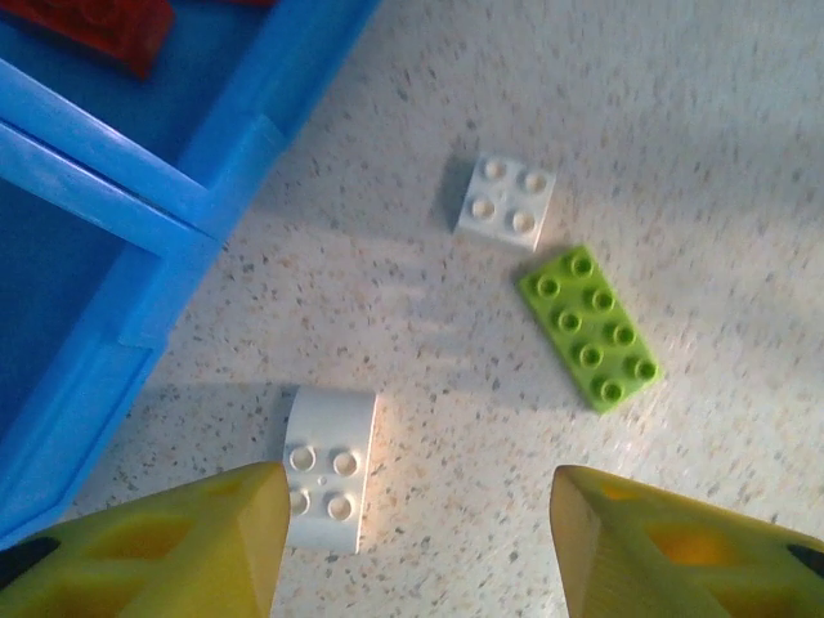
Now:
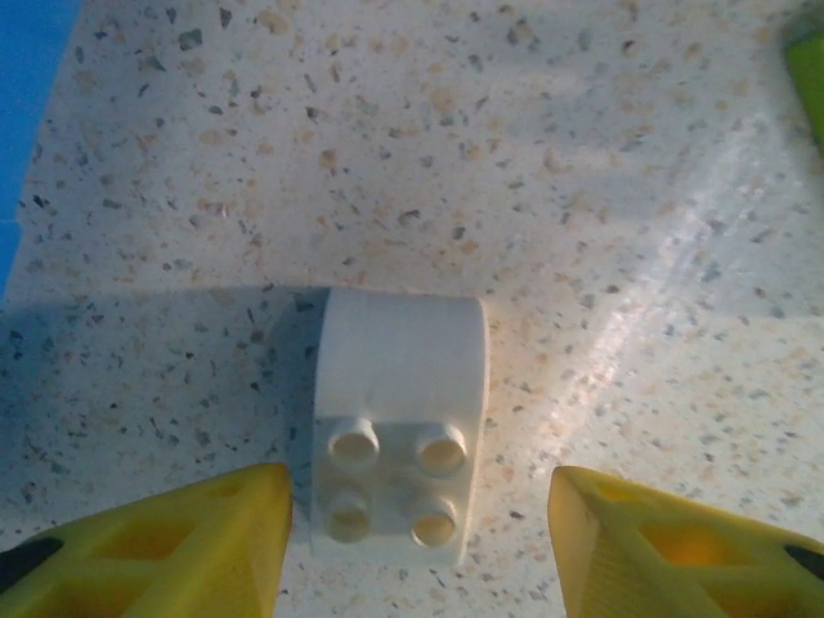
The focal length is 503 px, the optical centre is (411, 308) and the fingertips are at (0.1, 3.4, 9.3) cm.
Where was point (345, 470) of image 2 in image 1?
[297, 471]
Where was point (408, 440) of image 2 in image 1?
[331, 458]
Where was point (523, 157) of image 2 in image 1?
[397, 325]
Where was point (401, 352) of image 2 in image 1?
[331, 414]
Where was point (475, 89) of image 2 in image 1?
[375, 294]
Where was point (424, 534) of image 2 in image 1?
[335, 511]
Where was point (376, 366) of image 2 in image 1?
[318, 419]
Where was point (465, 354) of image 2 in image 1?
[363, 415]
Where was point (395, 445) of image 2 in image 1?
[323, 460]
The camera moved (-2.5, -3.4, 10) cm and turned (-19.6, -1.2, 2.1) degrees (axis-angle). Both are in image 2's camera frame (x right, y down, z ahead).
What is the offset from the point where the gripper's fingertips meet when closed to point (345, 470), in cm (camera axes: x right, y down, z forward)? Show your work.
In image 1: (297, 471)
Lens distortion: small
Corrected for the turn = (297, 471) rotated by (19.6, 1.2, -2.1) degrees = (316, 297)
Parallax in y = 297 - 470 = -173 px
Pixels from centre = 297 - 308 = -11 px
Depth = (focal length × move down - pixels from centre × move ahead) / parallax = (503 × (-3.4) - (-11) × 10) / (-173) = (-1710.2 - (-110)) / (-173) = -1600.2 / (-173) = 9.2 cm
Right of the camera = (x - centre x) × depth / focal length = (345 - 411) × 9.2 / 503 = -1.2 cm
Down from the camera = (y - centre y) × depth / focal length = (470 - 308) × 9.2 / 503 = 3.0 cm
Offset = (right, down, depth) - fingertips = (-1.2, 3.0, 9.2) - (0.1, 3.4, 9.3) = (-1.3, -0.4, -0.1) cm
Between the fingers? yes
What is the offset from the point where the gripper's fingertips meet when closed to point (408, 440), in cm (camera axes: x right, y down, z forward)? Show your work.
In image 1: (331, 458)
Lens distortion: small
Corrected for the turn = (331, 458) rotated by (19.6, 1.2, -2.1) degrees = (347, 284)
Parallax in y = 284 - 440 = -156 px
Pixels from centre = 284 - 308 = -24 px
Depth = (focal length × move down - pixels from centre × move ahead) / parallax = (503 × (-3.4) - (-24) × 10) / (-156) = (-1710.2 - (-240)) / (-156) = -1470.2 / (-156) = 9.4 cm
Right of the camera = (x - centre x) × depth / focal length = (408 - 411) × 9.4 / 503 = -0.1 cm
Down from the camera = (y - centre y) × depth / focal length = (440 - 308) × 9.4 / 503 = 2.5 cm
Offset = (right, down, depth) - fingertips = (-0.1, 2.5, 9.4) - (0.1, 3.4, 9.3) = (-0.2, -0.9, 0.1) cm
Between the fingers? maybe
